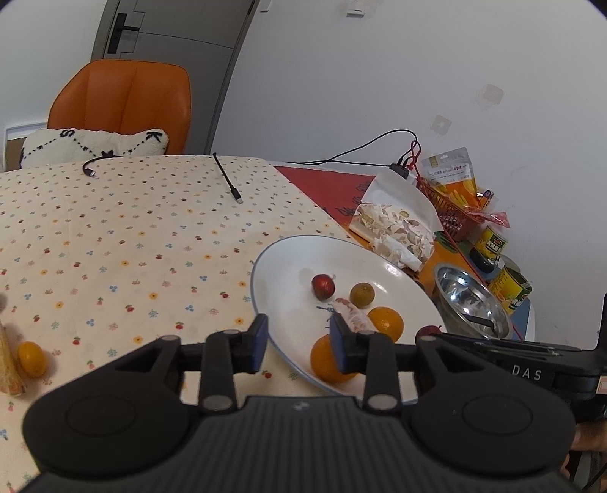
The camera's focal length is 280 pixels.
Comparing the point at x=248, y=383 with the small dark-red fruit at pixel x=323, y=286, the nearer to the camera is the point at x=248, y=383.
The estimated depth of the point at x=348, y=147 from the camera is 0.999 m.
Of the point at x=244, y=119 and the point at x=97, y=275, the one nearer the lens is the point at x=97, y=275.
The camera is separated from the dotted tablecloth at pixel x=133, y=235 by 0.267 m.
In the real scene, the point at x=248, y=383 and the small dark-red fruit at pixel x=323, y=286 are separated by 0.123 m, point to point.
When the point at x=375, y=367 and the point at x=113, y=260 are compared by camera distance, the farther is the point at x=113, y=260.
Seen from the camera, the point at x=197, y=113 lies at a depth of 1.535 m.
